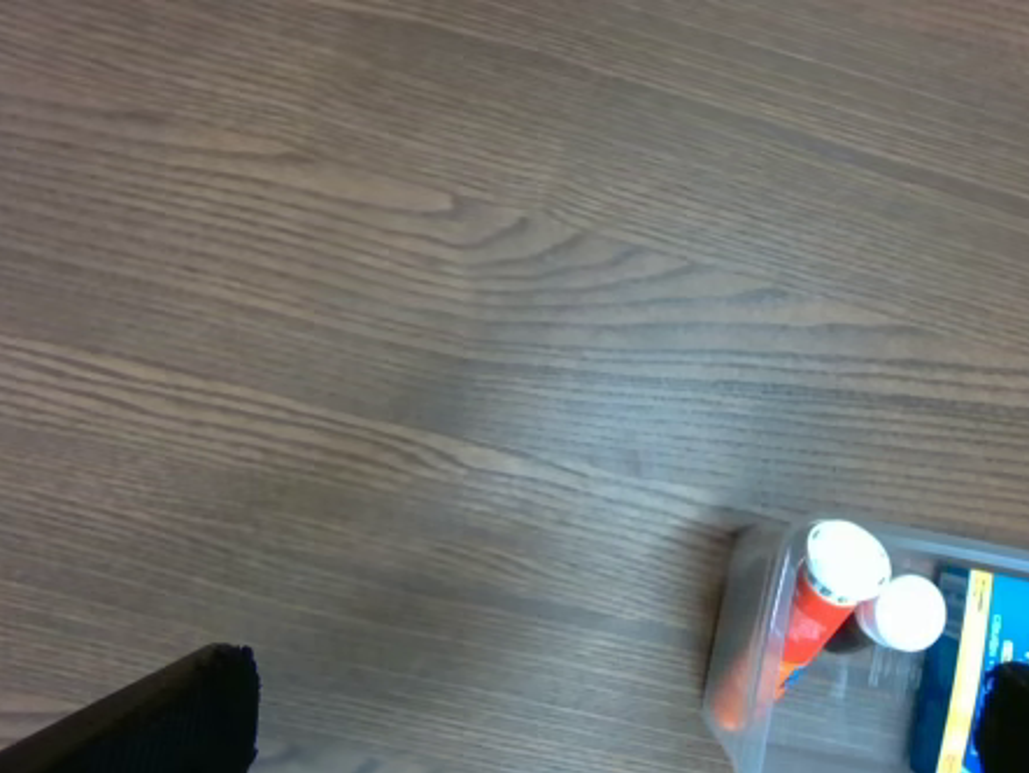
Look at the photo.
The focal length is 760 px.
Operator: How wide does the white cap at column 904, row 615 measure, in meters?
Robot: 0.031
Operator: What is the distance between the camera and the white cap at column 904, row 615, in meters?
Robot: 0.294
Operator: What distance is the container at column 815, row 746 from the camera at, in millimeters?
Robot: 403
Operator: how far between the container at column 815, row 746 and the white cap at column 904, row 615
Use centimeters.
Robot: 14.6
